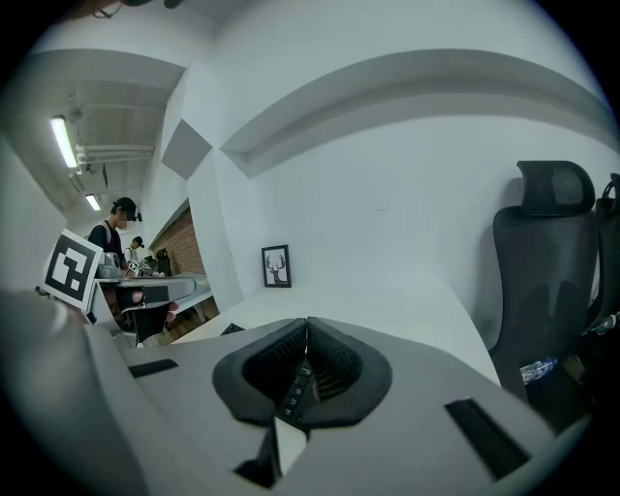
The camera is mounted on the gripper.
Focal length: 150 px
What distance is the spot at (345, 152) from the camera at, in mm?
Around 474mm

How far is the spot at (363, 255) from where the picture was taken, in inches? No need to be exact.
Around 21in

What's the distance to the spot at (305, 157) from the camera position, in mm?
Around 546mm

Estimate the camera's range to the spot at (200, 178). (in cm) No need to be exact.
Around 63cm

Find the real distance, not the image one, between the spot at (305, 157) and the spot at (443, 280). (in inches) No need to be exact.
Around 27in

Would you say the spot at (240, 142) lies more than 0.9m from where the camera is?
Nope

